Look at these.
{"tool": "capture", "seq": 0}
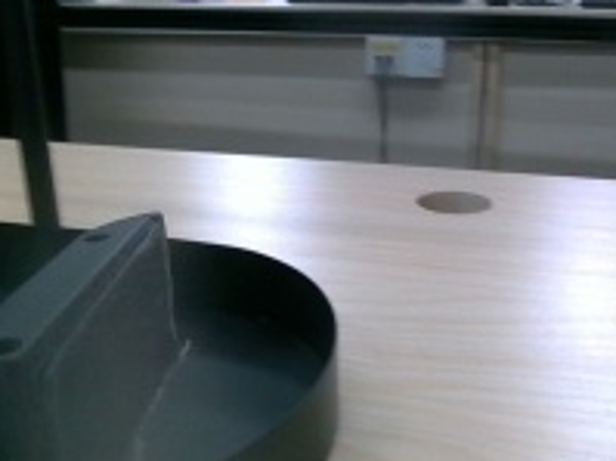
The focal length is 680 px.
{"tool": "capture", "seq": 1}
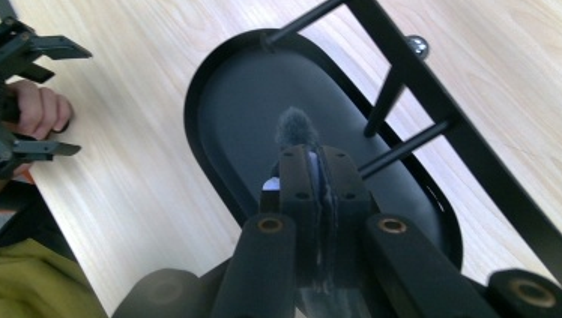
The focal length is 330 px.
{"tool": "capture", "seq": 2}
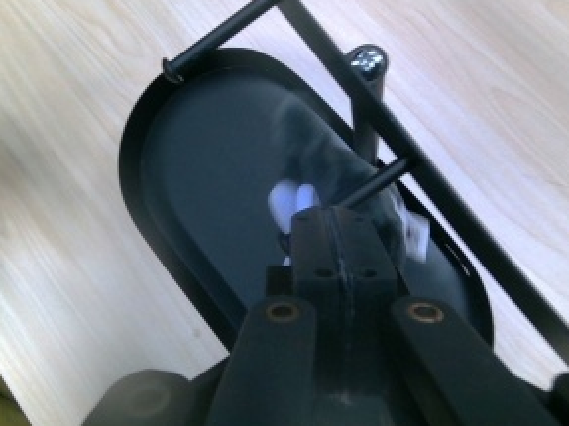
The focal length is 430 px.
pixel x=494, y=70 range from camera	0.29m
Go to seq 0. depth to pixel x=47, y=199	0.29m
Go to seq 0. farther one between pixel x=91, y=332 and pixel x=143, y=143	pixel x=143, y=143
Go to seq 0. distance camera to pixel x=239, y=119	1.58m
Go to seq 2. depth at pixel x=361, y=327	0.08m
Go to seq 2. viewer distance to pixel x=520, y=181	0.28m
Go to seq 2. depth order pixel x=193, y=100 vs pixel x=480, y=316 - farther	pixel x=193, y=100
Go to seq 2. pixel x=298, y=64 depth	0.32m
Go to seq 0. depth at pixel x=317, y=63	1.47m
